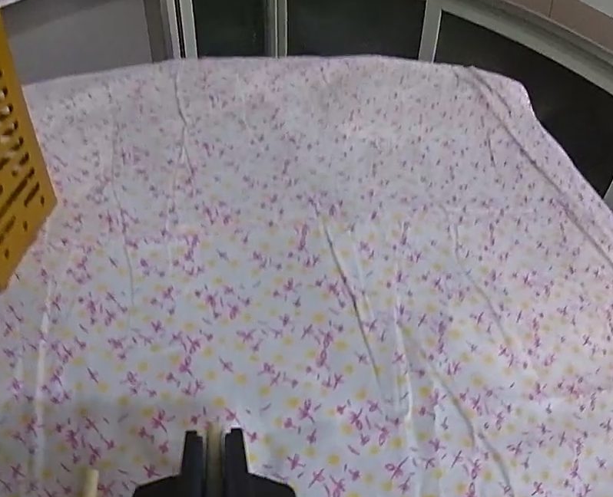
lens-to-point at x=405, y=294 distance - 22.5 centimetres.
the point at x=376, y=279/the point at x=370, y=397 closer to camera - The point at x=370, y=397.
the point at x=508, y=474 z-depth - 16.5 centimetres.
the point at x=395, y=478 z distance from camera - 16.1 centimetres.
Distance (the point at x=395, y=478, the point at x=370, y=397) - 3.6 centimetres.
